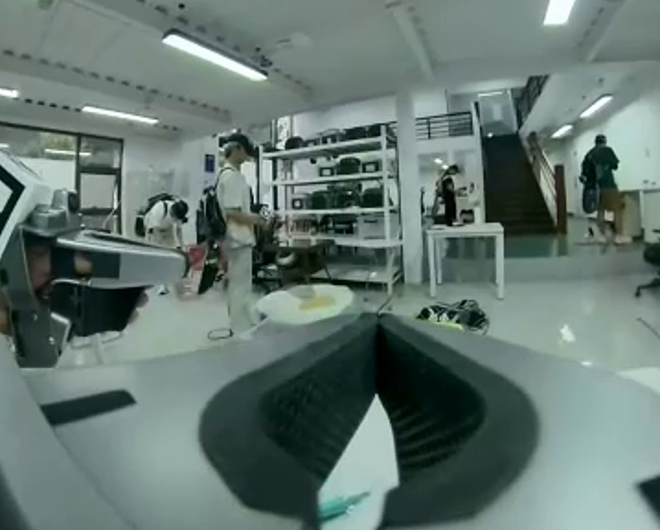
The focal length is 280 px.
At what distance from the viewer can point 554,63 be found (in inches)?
77.63

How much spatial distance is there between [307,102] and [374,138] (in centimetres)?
160.8

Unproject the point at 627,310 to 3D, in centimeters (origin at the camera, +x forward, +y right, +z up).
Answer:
(165.6, 247.3, -59.4)

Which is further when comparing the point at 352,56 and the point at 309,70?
the point at 309,70

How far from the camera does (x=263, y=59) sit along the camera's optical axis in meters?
2.304

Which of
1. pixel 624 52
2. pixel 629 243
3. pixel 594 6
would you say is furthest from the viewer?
pixel 629 243

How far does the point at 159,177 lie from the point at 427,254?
18.507 ft

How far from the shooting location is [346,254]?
4384mm

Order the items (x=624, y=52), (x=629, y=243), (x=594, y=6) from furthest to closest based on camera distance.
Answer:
(x=629, y=243), (x=624, y=52), (x=594, y=6)

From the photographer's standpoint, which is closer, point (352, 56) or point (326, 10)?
point (326, 10)

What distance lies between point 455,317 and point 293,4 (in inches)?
118.10

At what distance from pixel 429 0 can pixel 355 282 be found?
125.23 inches

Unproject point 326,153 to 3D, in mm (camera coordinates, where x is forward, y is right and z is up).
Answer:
(3598, -81, 1495)

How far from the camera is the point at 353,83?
10.978 feet

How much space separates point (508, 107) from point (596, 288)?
3333 mm

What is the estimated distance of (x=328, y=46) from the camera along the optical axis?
2461 mm

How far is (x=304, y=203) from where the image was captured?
393.6cm

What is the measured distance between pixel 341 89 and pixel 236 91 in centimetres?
165.9

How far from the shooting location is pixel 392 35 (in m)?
2.169

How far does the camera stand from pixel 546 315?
2.062m

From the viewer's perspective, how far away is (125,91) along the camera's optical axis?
128.78 inches

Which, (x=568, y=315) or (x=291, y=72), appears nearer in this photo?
(x=568, y=315)

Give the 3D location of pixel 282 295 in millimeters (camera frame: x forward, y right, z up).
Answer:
(2798, -461, -298)
